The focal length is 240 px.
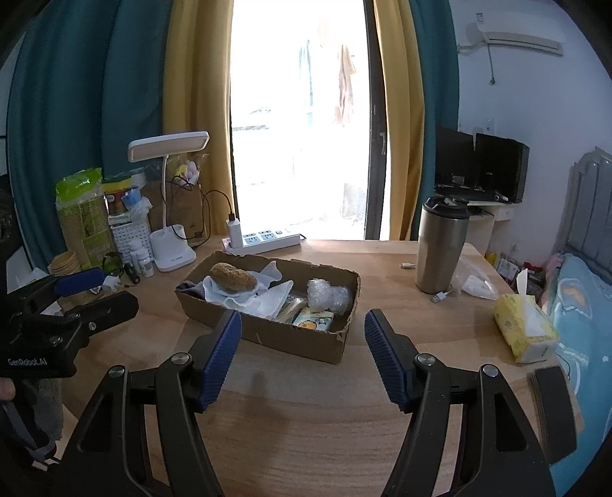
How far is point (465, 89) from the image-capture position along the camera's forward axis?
129.7 centimetres

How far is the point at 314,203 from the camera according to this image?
1.768 meters

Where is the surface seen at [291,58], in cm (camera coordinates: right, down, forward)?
(-7.3, -132.0, 122.7)

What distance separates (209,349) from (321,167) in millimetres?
1702

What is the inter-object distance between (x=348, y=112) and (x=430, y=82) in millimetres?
772

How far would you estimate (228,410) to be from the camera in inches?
8.51

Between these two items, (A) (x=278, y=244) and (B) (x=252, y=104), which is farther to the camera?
(B) (x=252, y=104)

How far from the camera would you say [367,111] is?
1182 millimetres

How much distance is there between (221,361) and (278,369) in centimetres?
21.6

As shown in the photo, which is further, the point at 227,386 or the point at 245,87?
the point at 245,87

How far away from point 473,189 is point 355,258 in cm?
138.0

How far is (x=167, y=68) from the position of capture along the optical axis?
467 mm

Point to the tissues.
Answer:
(524,333)

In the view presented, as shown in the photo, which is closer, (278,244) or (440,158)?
(278,244)

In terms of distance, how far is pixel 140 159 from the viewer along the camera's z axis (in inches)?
12.47

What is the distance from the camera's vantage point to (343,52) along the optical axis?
4.131 ft

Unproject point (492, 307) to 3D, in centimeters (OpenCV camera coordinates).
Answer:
(35.1, 10.7, 32.1)

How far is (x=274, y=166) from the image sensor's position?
5.327 ft
